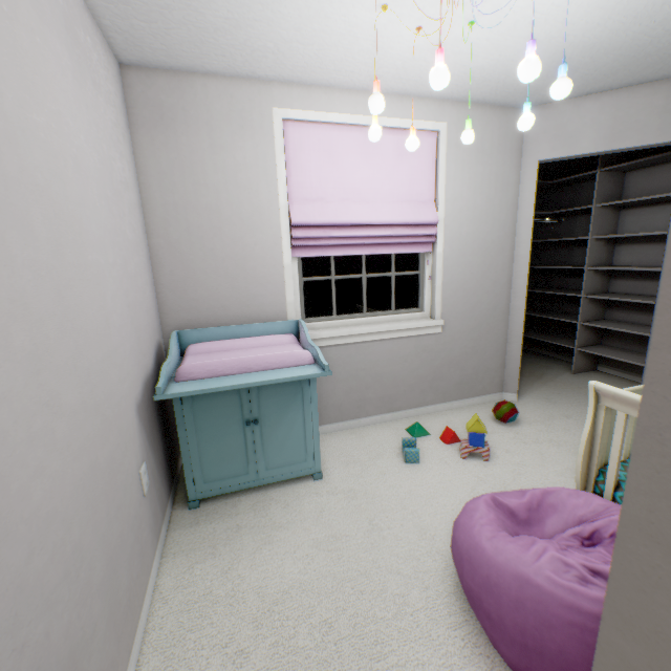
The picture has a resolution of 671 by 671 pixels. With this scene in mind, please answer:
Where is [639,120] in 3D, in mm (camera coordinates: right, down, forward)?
(2173, -1543, 2402)

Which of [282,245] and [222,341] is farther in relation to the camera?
[282,245]

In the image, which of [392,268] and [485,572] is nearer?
[485,572]

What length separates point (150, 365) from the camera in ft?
6.06

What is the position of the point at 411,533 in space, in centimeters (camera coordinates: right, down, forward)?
(39, 102, 174)

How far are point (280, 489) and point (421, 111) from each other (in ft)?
9.16

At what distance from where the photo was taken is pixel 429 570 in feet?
5.01

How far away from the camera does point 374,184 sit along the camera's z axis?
248 cm

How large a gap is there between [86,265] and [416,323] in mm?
2208

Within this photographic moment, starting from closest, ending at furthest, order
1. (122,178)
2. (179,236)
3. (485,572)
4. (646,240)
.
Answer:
(485,572)
(122,178)
(179,236)
(646,240)

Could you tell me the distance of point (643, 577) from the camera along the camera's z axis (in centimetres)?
52

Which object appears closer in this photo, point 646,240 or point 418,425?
point 418,425

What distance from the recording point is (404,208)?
2.56 metres

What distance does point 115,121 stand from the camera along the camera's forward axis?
1.69m

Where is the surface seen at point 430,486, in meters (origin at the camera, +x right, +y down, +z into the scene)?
(0.59, 0.94, 2.07)

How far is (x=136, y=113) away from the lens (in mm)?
1948

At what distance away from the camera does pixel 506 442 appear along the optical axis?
2516 millimetres

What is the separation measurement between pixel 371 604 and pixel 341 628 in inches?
6.1

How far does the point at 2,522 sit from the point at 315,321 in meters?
2.08

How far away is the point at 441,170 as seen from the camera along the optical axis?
258cm

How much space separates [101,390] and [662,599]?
1.47 metres

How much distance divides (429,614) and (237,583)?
83 centimetres

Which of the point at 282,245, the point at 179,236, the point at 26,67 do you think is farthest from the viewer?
the point at 282,245
